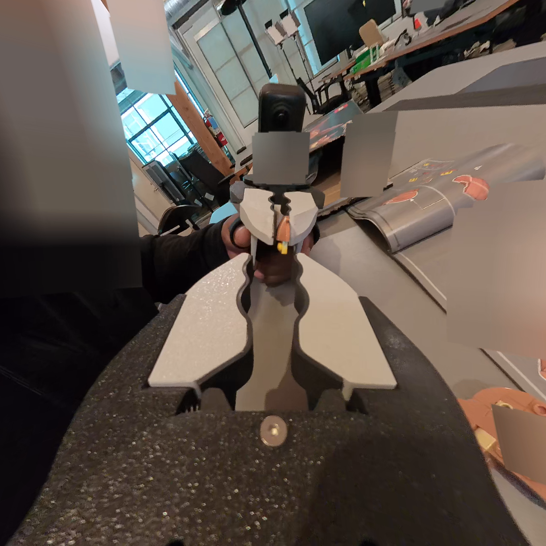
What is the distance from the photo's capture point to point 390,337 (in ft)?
0.252

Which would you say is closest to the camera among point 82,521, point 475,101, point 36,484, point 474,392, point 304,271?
point 82,521

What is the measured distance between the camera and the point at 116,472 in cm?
4.3

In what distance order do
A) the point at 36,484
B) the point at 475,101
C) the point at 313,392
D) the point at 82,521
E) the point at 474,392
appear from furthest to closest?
the point at 475,101
the point at 36,484
the point at 474,392
the point at 313,392
the point at 82,521

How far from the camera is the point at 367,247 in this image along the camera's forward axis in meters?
0.260

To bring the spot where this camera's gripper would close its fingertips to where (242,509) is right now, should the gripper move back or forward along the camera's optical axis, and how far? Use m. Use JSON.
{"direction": "back", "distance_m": 0.104}

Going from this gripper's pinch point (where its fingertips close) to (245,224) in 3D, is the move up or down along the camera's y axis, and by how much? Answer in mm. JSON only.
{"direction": "up", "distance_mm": 28}

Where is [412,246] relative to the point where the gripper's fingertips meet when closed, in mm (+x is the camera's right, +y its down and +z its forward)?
(134, -16, 75)

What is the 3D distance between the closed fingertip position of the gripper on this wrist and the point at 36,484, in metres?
0.227

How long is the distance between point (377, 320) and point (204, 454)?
6.7 cm

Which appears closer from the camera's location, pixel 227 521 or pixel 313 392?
pixel 227 521

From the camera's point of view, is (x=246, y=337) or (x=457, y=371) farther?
(x=457, y=371)

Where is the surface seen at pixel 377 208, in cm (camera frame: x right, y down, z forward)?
(11.1, -6.8, 24.2)

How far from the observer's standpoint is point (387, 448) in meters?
0.047

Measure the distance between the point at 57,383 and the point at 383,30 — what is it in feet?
22.999

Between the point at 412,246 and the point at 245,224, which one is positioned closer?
the point at 245,224

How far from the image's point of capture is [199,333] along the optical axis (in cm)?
7.7

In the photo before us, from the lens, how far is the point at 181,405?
0.058m

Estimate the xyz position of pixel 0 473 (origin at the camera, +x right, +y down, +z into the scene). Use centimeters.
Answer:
(-17.5, 12.9, 14.7)

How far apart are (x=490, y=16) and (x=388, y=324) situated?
247.6 centimetres

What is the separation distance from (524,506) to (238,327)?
14.4 cm

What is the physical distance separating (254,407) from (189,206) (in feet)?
1.601

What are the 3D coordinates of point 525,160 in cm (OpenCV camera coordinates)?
(20.7, -9.2, 18.7)

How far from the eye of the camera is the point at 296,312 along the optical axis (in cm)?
24.8

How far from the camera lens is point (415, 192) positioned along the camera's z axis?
22.4 centimetres

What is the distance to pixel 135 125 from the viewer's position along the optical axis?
174.35 inches

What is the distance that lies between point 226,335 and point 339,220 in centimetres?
29.8
